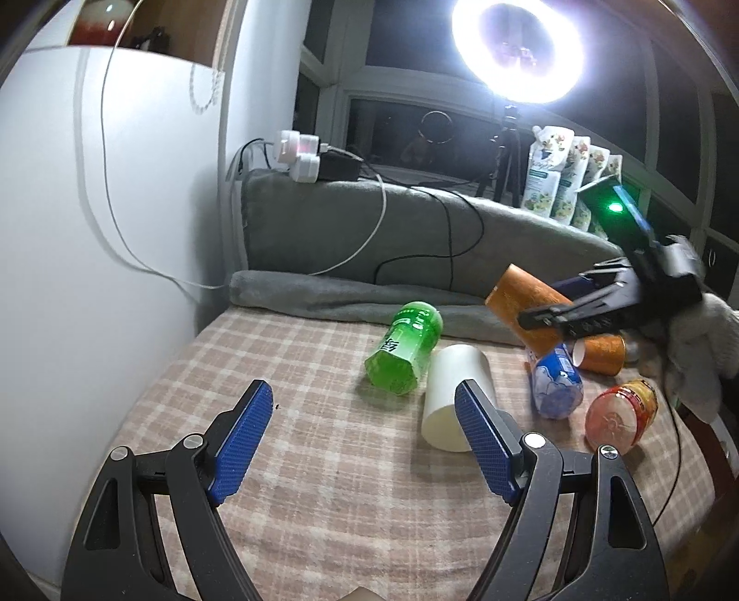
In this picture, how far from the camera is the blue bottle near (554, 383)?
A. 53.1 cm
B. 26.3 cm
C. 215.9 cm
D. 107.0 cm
B.
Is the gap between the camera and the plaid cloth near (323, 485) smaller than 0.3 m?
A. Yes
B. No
A.
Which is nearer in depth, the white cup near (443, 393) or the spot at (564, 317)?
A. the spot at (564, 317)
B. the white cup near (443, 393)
A.
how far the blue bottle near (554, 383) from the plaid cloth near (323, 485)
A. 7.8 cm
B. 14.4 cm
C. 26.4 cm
C.
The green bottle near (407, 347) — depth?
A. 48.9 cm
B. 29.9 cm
B.
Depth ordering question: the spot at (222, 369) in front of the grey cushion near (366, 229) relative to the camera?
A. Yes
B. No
A.
